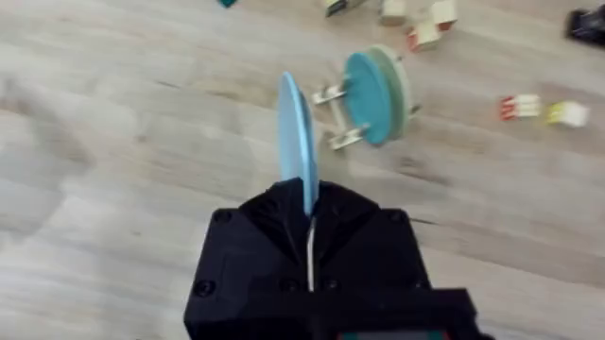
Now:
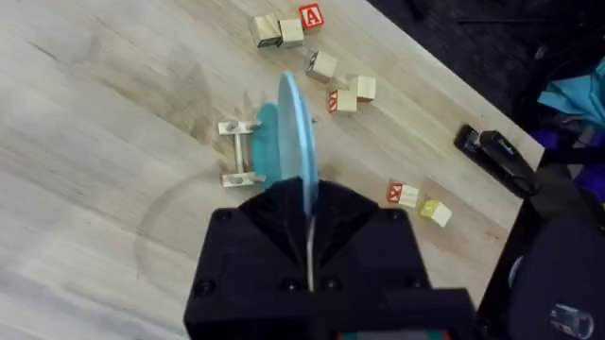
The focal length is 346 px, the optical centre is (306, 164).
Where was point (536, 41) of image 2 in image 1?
out of view
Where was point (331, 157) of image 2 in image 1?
[428, 93]
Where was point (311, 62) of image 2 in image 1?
[379, 11]
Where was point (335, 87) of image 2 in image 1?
[410, 25]
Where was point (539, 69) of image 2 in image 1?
out of view
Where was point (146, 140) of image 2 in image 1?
[259, 129]
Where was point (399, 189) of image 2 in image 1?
[512, 103]
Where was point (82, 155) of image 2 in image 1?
[216, 155]
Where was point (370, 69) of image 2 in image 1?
out of view
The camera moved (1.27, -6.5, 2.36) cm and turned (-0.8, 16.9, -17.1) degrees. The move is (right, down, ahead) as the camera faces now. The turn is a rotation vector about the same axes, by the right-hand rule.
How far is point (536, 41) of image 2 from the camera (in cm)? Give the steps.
In image 1: out of view, so can't triangulate
Depth by eye: about 189.4 cm
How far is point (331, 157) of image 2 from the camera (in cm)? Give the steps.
In image 1: (428, 93)
Lens distortion: small
Without the rotation = (428, 93) rotated by (0.8, -16.9, 17.1) degrees = (338, 115)
Shift in y = 115 - 157 = -42 px
Pixels from centre = 115 - 164 = -49 px
Depth = (focal length * move down - pixels from centre * move ahead) / shift = (346 * (-6.5) - (-49) * 2.36) / (-42) = (-2249 - (-115.64)) / (-42) = -2133.36 / (-42) = 50.8 cm
